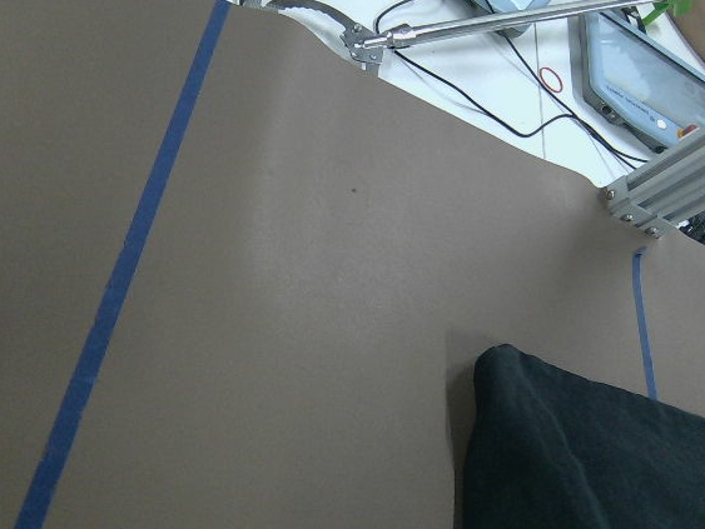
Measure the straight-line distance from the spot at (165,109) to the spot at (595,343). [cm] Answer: about 35.2 centimetres
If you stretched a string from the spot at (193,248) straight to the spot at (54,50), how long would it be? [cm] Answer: about 14.1 centimetres
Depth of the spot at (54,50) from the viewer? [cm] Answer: about 33.4 centimetres
